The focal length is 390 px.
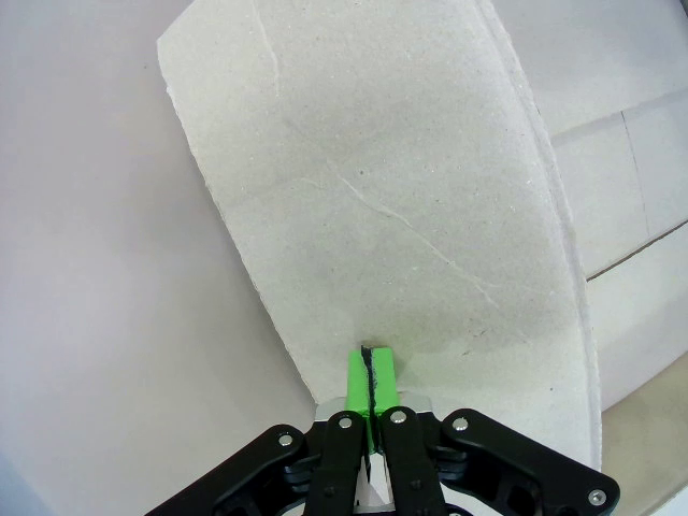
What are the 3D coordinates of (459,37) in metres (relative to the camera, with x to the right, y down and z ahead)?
(0.034, -0.066, 0.097)

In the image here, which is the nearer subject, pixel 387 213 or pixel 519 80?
pixel 519 80

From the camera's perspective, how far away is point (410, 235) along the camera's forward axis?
0.430ft

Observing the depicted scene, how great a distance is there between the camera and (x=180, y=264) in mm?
211

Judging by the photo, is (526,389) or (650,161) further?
(650,161)

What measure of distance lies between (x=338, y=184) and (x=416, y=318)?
57 mm

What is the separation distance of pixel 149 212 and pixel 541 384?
0.698 feet

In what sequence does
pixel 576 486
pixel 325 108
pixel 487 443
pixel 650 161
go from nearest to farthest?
pixel 576 486
pixel 487 443
pixel 325 108
pixel 650 161

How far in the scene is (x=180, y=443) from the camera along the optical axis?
0.243m

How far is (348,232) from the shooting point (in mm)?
142

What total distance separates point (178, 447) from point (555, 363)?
24.9cm

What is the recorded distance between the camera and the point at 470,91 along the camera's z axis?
10.2cm

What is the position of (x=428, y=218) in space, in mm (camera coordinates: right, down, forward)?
(28, -15, 125)

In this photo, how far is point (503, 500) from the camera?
0.081 m

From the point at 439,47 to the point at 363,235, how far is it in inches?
2.74

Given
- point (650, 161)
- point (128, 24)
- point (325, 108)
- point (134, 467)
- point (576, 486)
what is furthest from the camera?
point (134, 467)

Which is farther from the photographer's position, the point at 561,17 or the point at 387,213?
the point at 561,17

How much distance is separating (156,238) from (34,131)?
117 mm

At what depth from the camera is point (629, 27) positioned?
0.177 meters

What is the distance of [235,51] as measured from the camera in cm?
13.5

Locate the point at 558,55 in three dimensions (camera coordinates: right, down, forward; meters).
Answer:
(0.129, -0.124, 0.183)

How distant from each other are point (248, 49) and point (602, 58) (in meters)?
0.213

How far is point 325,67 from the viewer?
0.119m
